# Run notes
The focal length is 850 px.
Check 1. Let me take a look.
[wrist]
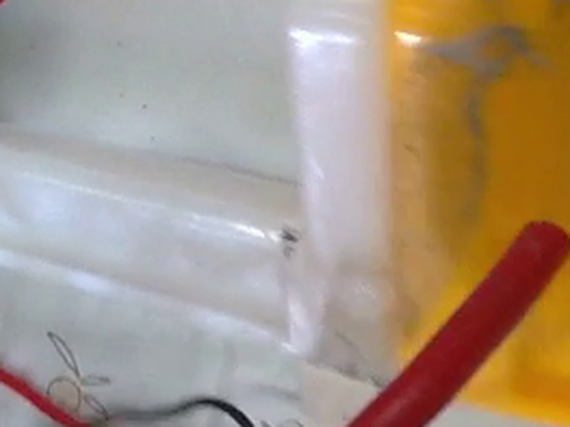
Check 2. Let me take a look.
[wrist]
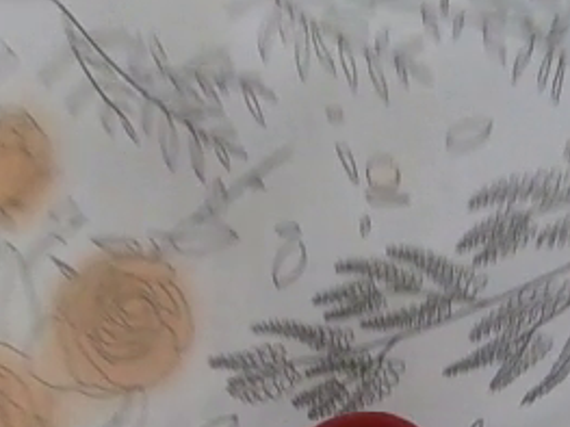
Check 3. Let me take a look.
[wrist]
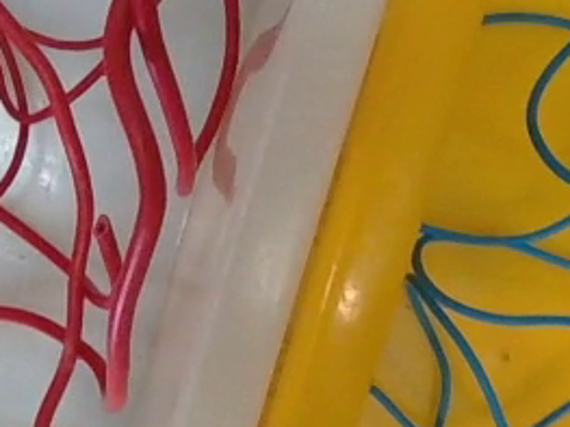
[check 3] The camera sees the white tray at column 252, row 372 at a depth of 10cm.
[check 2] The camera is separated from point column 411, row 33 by 16cm.
